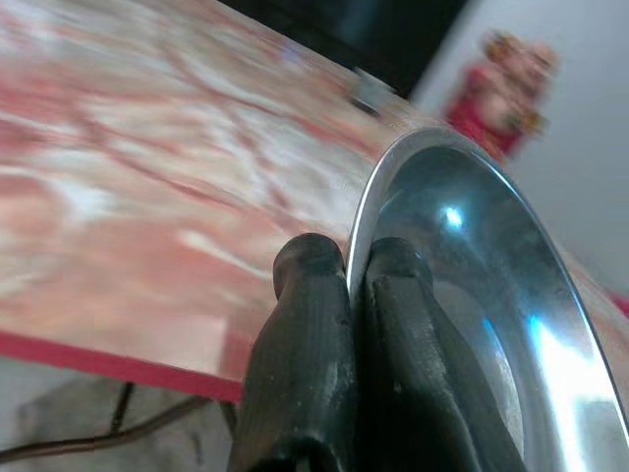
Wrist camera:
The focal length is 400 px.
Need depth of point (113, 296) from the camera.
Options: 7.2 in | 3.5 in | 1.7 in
7.2 in
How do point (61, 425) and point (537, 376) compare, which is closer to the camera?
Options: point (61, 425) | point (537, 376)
point (537, 376)
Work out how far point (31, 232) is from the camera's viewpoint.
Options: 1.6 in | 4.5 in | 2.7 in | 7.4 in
7.4 in
